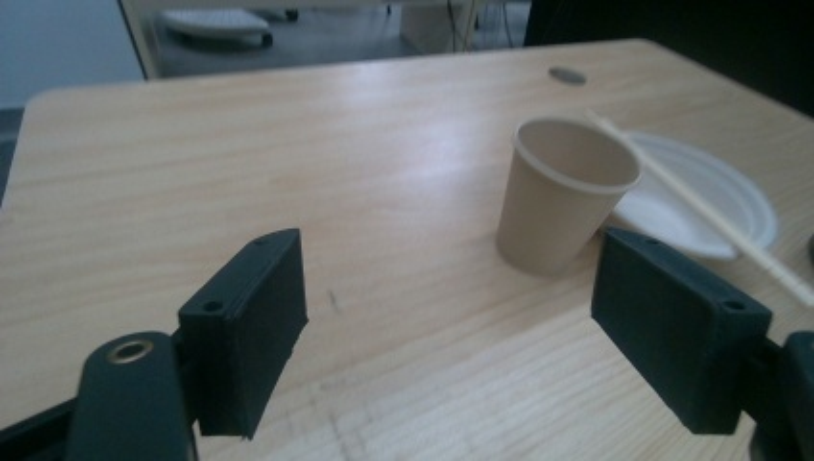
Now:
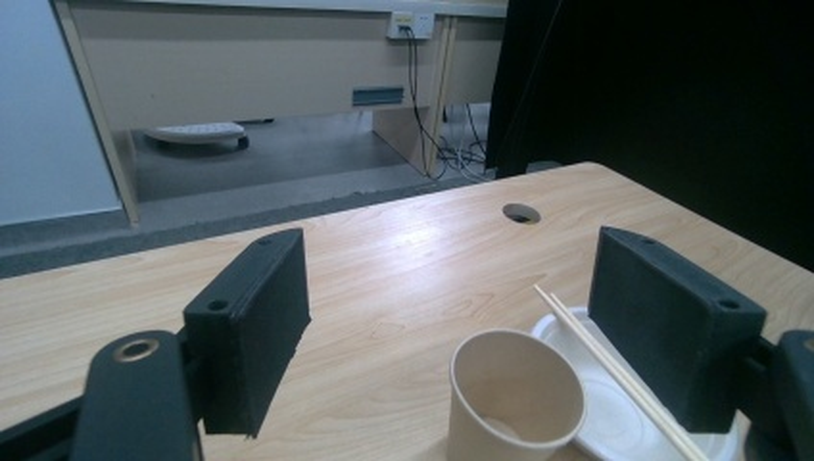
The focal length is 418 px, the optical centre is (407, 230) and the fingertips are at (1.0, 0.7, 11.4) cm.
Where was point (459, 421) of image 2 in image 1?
[519, 181]
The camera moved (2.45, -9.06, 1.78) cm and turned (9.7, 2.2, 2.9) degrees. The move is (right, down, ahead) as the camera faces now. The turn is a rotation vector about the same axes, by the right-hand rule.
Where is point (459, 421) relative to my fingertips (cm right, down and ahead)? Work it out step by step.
In image 1: (519, 181)
Lens distortion: small
Corrected for the turn = (519, 181) rotated by (-9.7, -2.2, -2.9) degrees = (500, 247)
Disparity in y = 247 - 421 = -174 px
Pixels from centre = 247 - 230 = 17 px
Depth = (focal length * move down - pixels from centre * move ahead) / disparity = (418 * (-9.06) - 17 * 1.78) / (-174) = (-3787.08 - 30.26) / (-174) = -3817.34 / (-174) = 21.9 cm
Right of the camera = (x - centre x) * depth / focal length = (459 - 407) * 21.9 / 418 = 2.7 cm
Down from the camera = (y - centre y) * depth / focal length = (421 - 230) * 21.9 / 418 = 10.0 cm
Offset = (right, down, depth) - fingertips = (2.7, 10.0, 21.9) - (1.0, 0.7, 11.4) = (1.7, 9.3, 10.5) cm
Between the fingers? no
